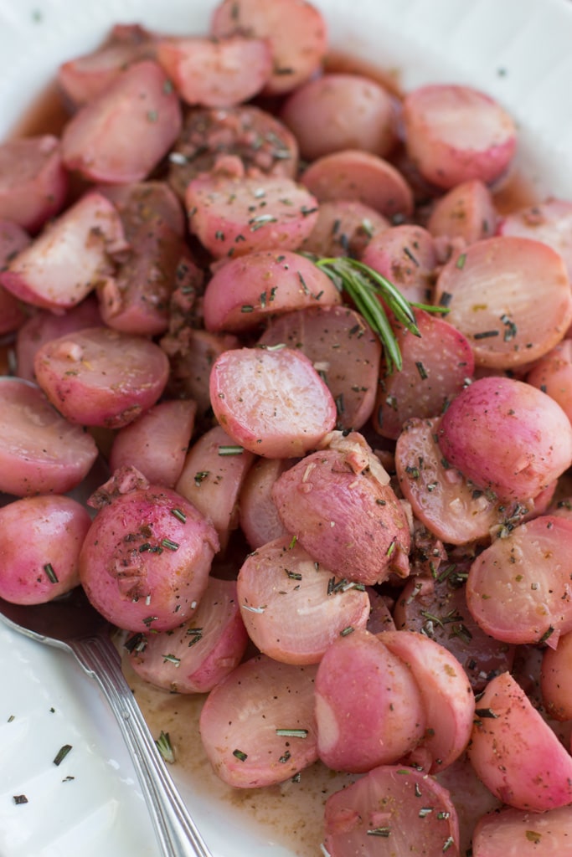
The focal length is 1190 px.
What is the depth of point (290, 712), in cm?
23.7
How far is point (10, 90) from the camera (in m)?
0.320
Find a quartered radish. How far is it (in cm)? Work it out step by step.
Position in the image: (365, 704)
Endpoints: (357, 628), (372, 767)
Size in pixels = √((372 − 357)² + (767 − 628)²) = 140 px
Actual size ≈ 2.6 cm
Depth = focal length × actual size / size in pixels = 1190 × 2.6 / 140 = 22.1 cm
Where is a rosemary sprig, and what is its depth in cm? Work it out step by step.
Position in the image: (371, 305)
Endpoints: (310, 254), (414, 335)
Size in pixels = √((414 − 310)² + (335 − 254)²) = 132 px
Actual size ≈ 2.9 cm
Depth = focal length × actual size / size in pixels = 1190 × 2.9 / 132 = 26.1 cm
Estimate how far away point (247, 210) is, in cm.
27.5
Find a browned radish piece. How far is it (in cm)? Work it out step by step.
Position in the image: (346, 512)
Endpoints: (306, 456), (402, 576)
Size in pixels = √((402 − 306)² + (576 − 456)²) = 154 px
Actual size ≈ 3.0 cm
Depth = focal length × actual size / size in pixels = 1190 × 3.0 / 154 = 23.2 cm
